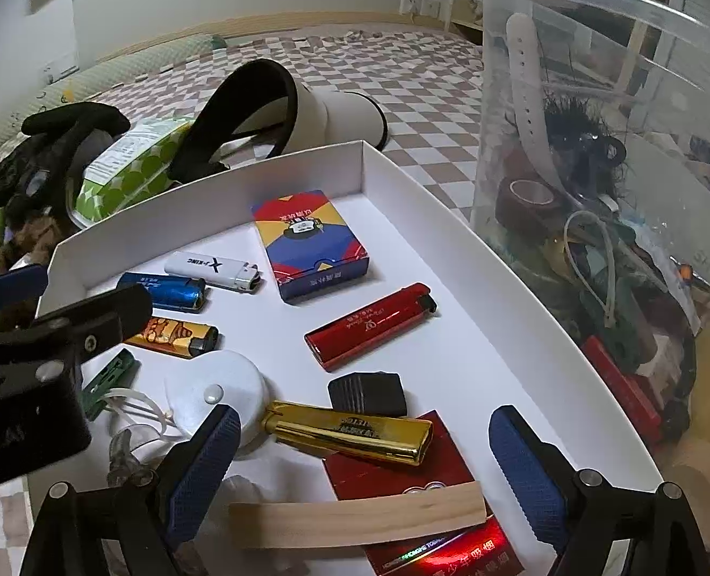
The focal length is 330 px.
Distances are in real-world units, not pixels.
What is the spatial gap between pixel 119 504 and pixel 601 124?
0.216 metres

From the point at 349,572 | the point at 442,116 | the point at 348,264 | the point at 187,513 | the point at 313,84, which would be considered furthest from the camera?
the point at 313,84

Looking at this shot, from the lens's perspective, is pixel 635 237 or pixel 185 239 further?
pixel 185 239

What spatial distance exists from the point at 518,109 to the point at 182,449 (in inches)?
8.07

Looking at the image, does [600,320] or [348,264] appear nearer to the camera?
[600,320]

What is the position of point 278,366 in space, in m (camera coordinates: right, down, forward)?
(-0.042, 0.042, 0.173)

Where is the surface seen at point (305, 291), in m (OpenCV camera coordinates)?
(-0.031, 0.002, 0.202)

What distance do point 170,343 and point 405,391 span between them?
5.31 inches

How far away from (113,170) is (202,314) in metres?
0.200

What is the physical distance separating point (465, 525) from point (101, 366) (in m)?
0.224

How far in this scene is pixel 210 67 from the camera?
632 millimetres

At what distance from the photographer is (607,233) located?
139 mm

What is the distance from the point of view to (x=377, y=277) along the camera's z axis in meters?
0.220

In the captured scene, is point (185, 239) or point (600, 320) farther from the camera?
point (185, 239)

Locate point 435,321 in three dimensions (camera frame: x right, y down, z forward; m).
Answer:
(0.049, 0.020, 0.197)

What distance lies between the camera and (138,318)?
100 millimetres

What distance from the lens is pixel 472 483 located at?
0.340 feet

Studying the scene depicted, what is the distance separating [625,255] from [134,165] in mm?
392

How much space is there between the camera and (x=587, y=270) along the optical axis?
0.146 meters

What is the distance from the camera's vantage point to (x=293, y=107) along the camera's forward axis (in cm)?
23.5

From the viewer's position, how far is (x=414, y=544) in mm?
97

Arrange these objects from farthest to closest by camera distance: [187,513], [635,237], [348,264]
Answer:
[348,264], [635,237], [187,513]

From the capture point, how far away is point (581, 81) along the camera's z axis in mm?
100
